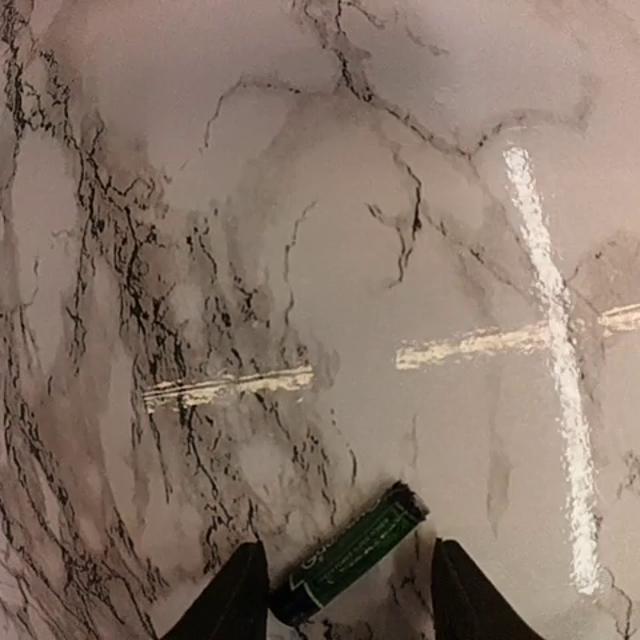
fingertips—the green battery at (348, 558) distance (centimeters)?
About 0.9 cm from the green battery at (348, 558).
